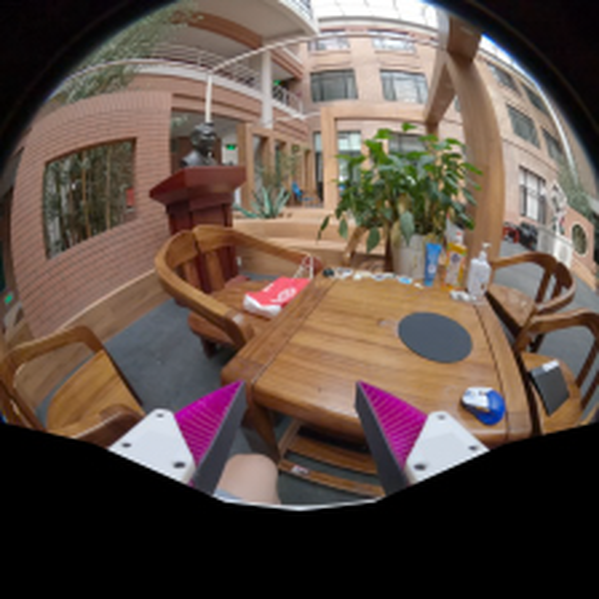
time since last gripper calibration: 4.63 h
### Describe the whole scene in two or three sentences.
A wooden table with wooden chairs around it stands in a bright atrium with brick walls and balconies. Bottles, a round dark mat and a few small items are on the table, and a red and white bag lies on one chair. A leafy green plant and a dark bust on a reddish pedestal are behind it.

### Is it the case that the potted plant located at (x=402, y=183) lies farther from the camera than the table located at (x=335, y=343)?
yes

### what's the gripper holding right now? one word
Nothing

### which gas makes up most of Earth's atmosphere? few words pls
Nitrogen, about 78%

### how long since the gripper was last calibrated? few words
4.63 hours

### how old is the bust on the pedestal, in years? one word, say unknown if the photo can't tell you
Unknown

